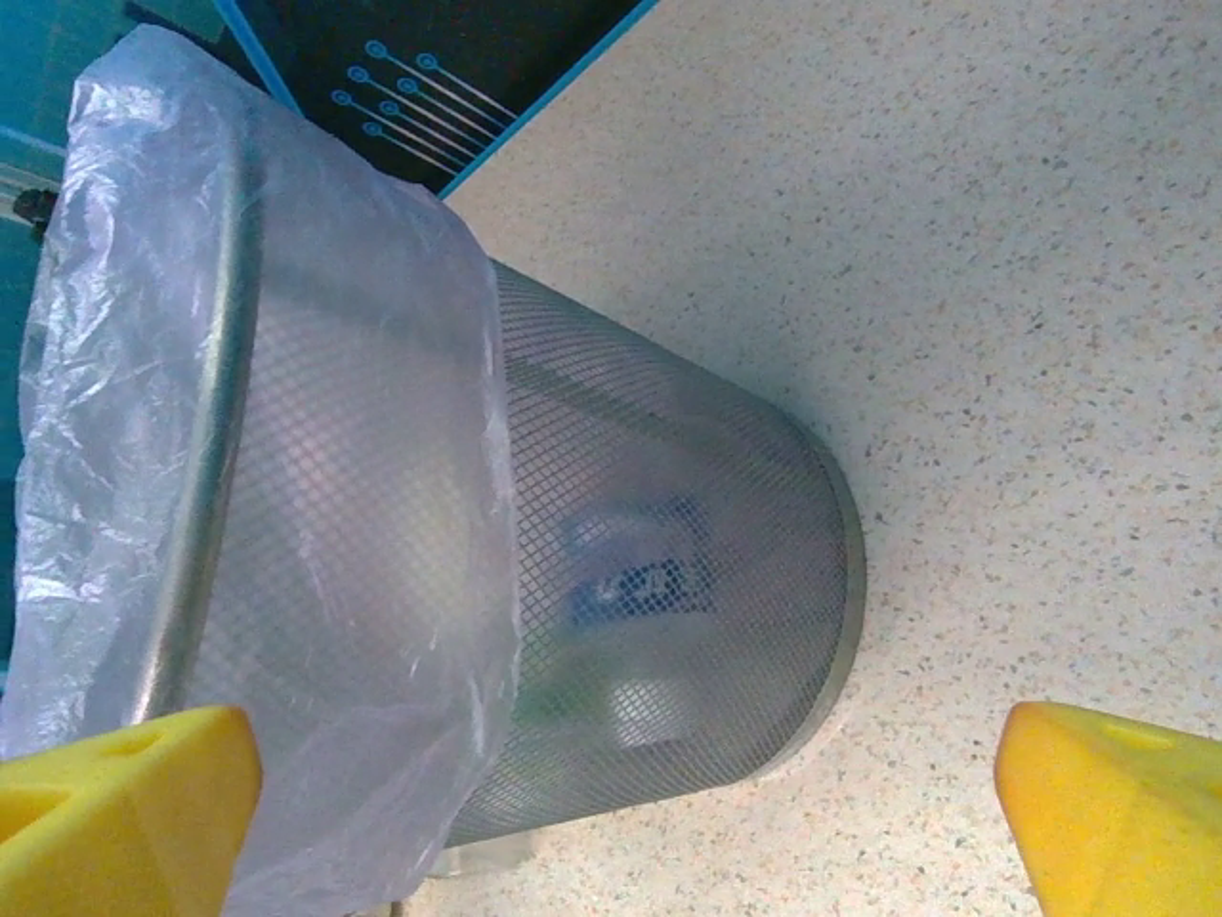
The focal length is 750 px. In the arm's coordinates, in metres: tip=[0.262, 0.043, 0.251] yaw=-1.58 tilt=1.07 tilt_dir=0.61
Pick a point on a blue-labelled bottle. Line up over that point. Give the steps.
Blue-labelled bottle: pixel (629, 593)
Spot straight below the gripper: (1157, 727)
Error right in the picture ≈ -0.099 m
Error up in the picture ≈ 0.043 m
Picture right, in the arm's axes = (cos(yaw), sin(yaw)) = (cos(-1.58), sin(-1.58)) = (-0.009, -1.000)
Picture up, in the arm's axes = (-sin(yaw), cos(yaw)) = (1.000, -0.009)
Move = error right × picture right + error up × picture up = -0.099 × (-0.009, -1.000) + 0.043 × (1.000, -0.009) = (0.044, 0.099) m
Target = tip + move = (0.262, 0.043) + (0.044, 0.099) = (0.306, 0.142) m
Distance to move = √(0.044² + 0.099²) = 0.108 m
Lined up before the move (within 0.02 m)? 0.108 ≥ 0.02, so no
